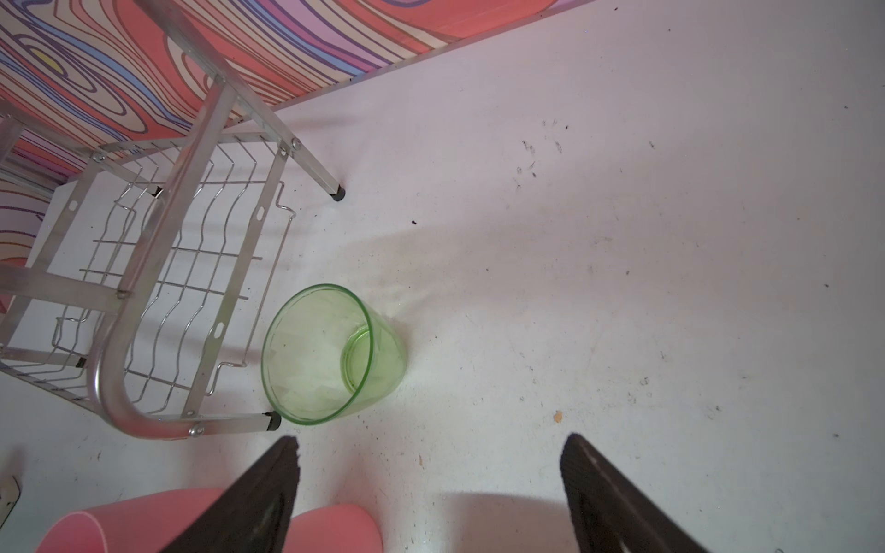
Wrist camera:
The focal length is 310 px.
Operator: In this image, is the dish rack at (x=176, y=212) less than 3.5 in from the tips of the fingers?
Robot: no
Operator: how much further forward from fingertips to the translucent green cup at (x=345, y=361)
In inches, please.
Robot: 6.3 in
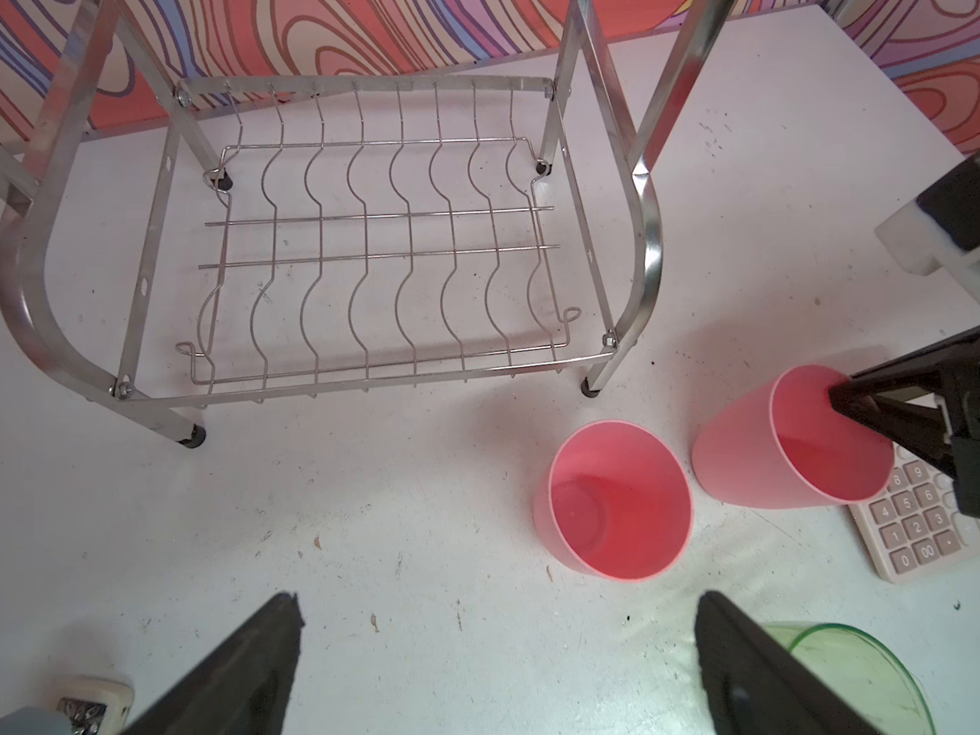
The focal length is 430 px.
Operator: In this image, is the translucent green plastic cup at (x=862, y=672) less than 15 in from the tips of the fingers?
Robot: yes
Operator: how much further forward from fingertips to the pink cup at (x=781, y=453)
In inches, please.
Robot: 5.5 in
